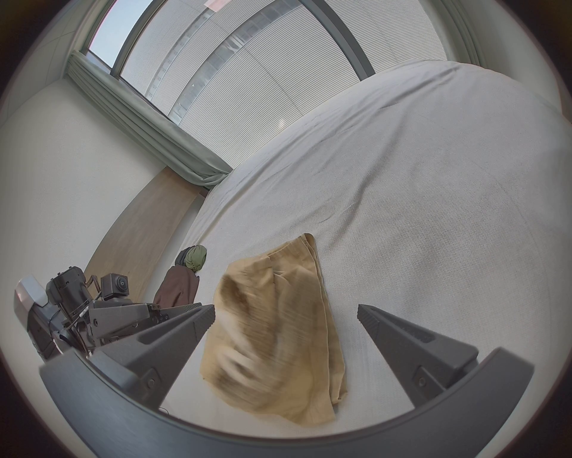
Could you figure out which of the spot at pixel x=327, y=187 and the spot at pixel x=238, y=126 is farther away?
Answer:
The spot at pixel x=238, y=126 is further away.
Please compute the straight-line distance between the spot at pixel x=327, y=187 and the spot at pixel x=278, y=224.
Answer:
The distance is about 12.9 cm.
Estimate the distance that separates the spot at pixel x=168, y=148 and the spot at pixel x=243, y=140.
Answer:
It comes to 63.3 cm.
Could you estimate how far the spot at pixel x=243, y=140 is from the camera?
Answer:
Maybe 114.8 cm.
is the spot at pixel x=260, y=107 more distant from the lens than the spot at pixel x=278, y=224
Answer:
yes
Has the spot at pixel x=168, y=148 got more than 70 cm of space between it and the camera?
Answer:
yes
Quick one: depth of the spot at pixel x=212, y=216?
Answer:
77.9 cm or so.
